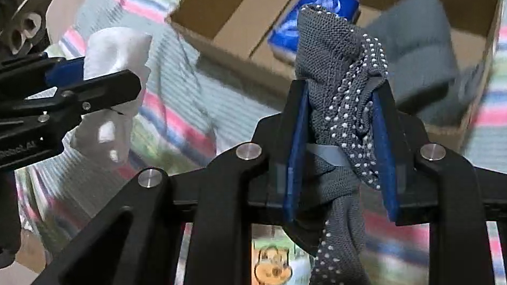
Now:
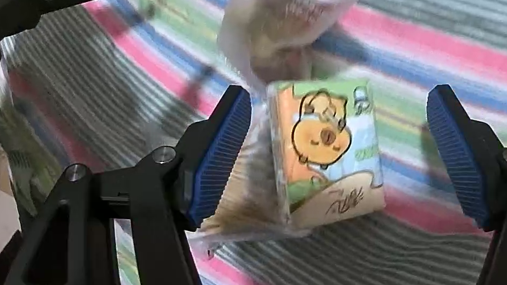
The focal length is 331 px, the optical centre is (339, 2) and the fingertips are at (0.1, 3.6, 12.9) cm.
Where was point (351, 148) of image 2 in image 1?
[292, 277]
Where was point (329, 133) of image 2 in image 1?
[277, 270]
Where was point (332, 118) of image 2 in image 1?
[279, 261]
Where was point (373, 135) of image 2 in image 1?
[306, 269]
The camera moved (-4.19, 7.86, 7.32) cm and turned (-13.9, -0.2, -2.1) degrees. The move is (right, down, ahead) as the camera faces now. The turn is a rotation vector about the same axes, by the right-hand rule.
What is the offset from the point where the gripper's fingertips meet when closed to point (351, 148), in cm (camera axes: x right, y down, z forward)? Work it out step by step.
In image 1: (292, 277)
Lens distortion: too large to triangulate
Depth by eye ≈ 12.5 cm
Right of the camera ≈ 0.5 cm
Down from the camera ≈ 5.9 cm
Offset = (right, down, depth) − fingertips = (0.5, 5.9, 12.5) − (0.1, 3.6, 12.9) = (0.4, 2.3, -0.4) cm
Between the fingers? no
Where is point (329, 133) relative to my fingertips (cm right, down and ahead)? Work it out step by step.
In image 1: (277, 270)
Lens distortion: too large to triangulate
Depth by eye ≈ 12.7 cm
Right of the camera ≈ -0.4 cm
Down from the camera ≈ 5.3 cm
Offset = (right, down, depth) − fingertips = (-0.4, 5.3, 12.7) − (0.1, 3.6, 12.9) = (-0.5, 1.7, -0.2) cm
Between the fingers? maybe
